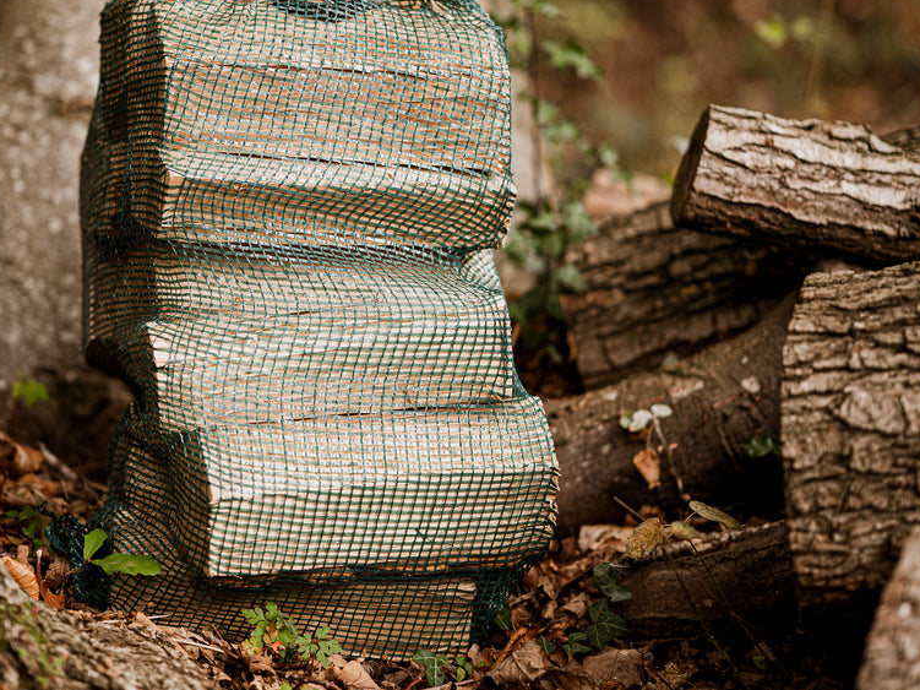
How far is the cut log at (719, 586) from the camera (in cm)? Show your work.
Edges: (622, 603), (794, 578)
Actual size ≈ 37.4 cm
Apparent size = sqrt((794 - 622)^2 + (603 - 578)^2) = 174 px
Focal length ≈ 960 px
Depth = focal length * actual size / apparent size = 960 * 37.4 / 174 = 206.3 cm
